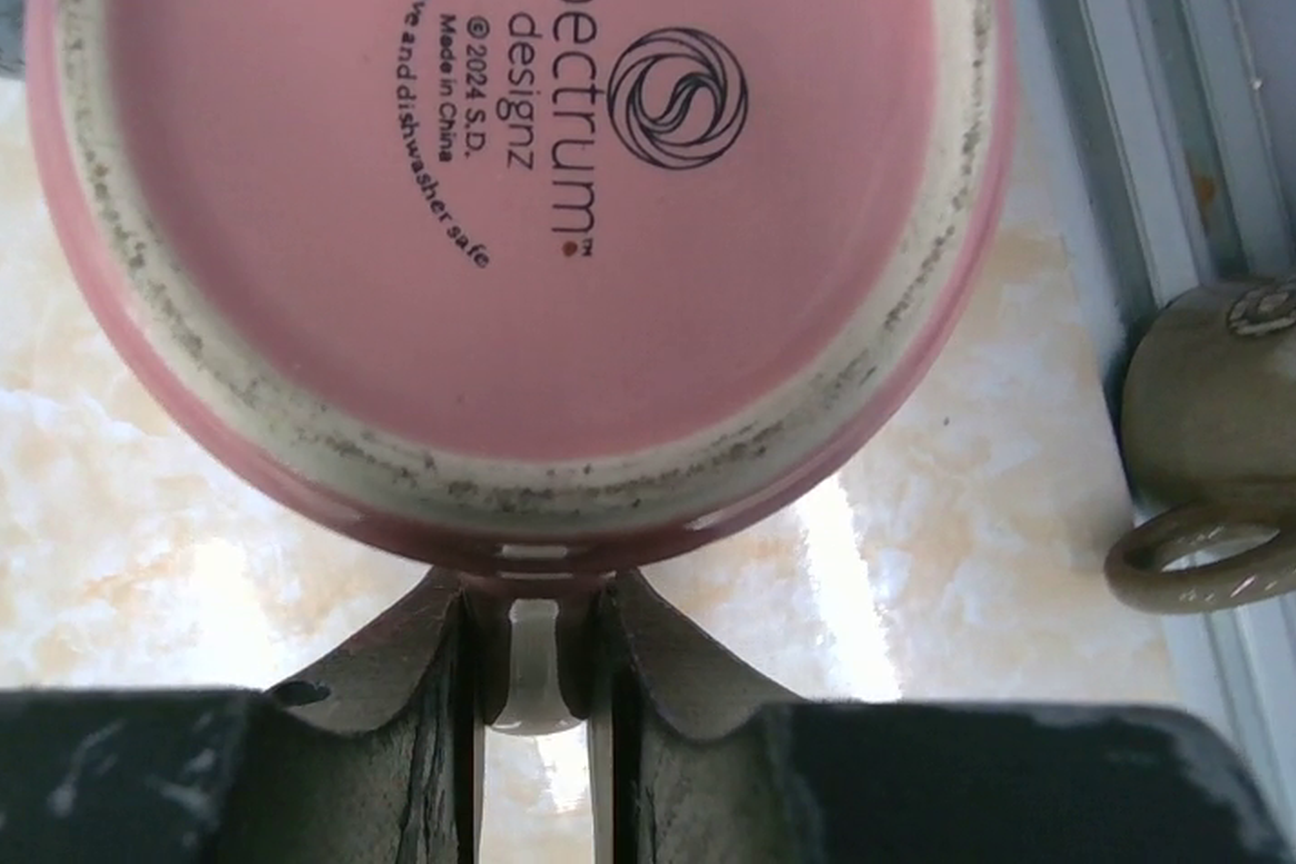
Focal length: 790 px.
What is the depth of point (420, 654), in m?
0.09
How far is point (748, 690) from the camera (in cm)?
7.5
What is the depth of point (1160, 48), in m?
0.20
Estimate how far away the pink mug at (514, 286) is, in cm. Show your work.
Actual span ≈ 9.1 cm
Opposite edges: (84, 286), (964, 286)
Span in pixels = 964 - 84 = 880 px
Depth = focal length × actual span / span in pixels = 790 × 9.1 / 880 = 8.2 cm
